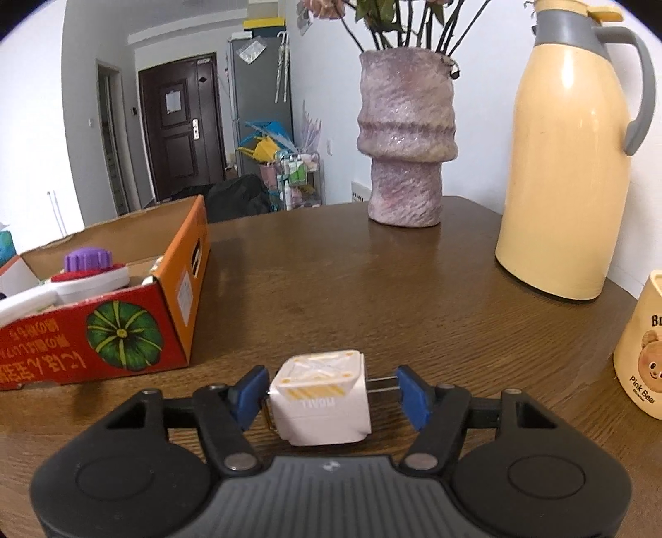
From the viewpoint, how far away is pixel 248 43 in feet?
6.433

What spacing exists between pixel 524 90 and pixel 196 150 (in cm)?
462.8

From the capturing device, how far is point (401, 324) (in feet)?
0.765

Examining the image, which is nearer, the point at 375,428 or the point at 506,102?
the point at 375,428

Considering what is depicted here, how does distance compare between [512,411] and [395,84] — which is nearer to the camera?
[512,411]

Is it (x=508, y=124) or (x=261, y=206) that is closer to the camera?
(x=508, y=124)

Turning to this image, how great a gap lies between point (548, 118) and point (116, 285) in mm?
442

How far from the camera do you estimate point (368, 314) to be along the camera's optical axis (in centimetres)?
24.6

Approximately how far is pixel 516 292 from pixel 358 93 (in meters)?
1.183

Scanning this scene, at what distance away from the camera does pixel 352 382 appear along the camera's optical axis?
0.116 m

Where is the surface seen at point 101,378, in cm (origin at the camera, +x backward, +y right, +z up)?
(-18.2, -17.7, -6.1)

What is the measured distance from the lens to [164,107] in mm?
3276

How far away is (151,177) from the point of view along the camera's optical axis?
12.243 feet

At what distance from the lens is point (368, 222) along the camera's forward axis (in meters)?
0.424

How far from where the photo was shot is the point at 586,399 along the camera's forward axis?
0.150m

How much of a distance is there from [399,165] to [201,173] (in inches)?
176.34

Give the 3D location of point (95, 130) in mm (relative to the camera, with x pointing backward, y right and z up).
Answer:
(-2065, -2407, 1717)

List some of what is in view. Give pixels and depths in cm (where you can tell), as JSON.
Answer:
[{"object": "vase", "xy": [408, 137], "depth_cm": 32.5}, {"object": "mug", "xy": [641, 348]}, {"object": "cream thermos", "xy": [571, 157], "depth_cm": 18.5}, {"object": "white cube-shaped charger plug", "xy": [323, 408], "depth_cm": 11.6}]
